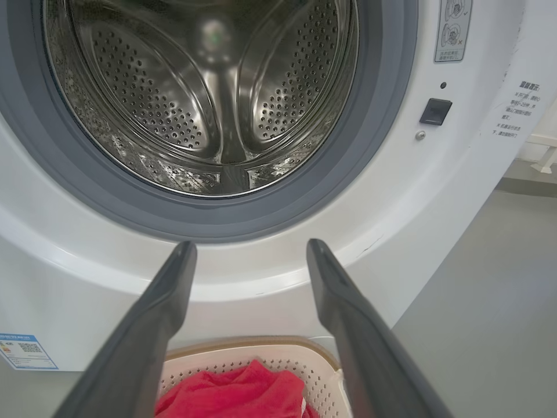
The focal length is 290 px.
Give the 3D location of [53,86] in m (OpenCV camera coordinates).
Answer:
(-0.201, -0.111, 0.227)

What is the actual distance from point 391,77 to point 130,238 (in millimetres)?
293

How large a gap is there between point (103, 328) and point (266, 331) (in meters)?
0.223

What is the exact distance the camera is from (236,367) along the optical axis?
0.415 m

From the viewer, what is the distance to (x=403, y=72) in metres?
0.229

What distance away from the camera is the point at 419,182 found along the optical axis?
0.296 m

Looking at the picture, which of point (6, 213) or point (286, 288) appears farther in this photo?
point (286, 288)

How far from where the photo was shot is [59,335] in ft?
1.178

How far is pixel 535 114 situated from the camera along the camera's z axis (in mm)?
255

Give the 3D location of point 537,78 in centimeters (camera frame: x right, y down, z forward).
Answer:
(20.8, -10.5, 23.3)

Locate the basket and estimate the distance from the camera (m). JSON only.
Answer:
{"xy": [239, 360], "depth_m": 0.412}

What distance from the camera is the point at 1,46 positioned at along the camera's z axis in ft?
0.556

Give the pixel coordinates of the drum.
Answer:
(205, 93)

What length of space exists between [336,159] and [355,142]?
25 millimetres

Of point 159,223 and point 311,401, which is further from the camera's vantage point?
point 311,401

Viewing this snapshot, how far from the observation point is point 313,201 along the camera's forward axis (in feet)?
0.974

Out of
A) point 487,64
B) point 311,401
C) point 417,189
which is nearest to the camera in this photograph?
point 487,64

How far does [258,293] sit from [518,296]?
2.532 feet

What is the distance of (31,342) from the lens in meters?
0.364
